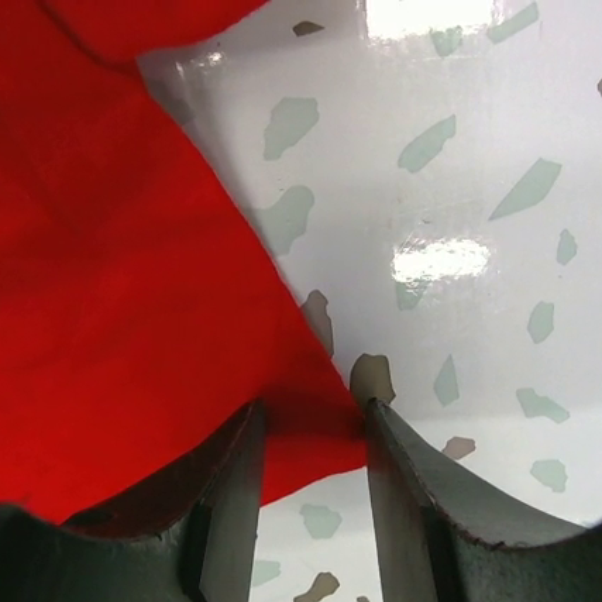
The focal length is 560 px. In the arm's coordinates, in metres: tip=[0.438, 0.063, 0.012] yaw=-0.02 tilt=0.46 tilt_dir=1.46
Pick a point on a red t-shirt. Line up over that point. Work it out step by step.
Red t-shirt: at (24, 254)
Where the gripper would land: (311, 411)
Gap right in the image ≈ -0.064 m
Gap up in the image ≈ 0.047 m
Image right, in the arm's axes = (cos(yaw), sin(yaw)) = (cos(-0.02), sin(-0.02)) = (1.000, -0.020)
Image up, in the arm's axes = (-sin(yaw), cos(yaw)) = (0.020, 1.000)
Move = gap right × image right + gap up × image up = -0.064 × (1.000, -0.020) + 0.047 × (0.020, 1.000) = (-0.063, 0.048) m
Goal = tip + move = (0.438, 0.063) + (-0.063, 0.048) = (0.375, 0.111) m
Length of the move = √((-0.063)² + 0.048²) = 0.079 m
Lined up to begin with (within 0.02 m)? 0.079 ≥ 0.02, so no
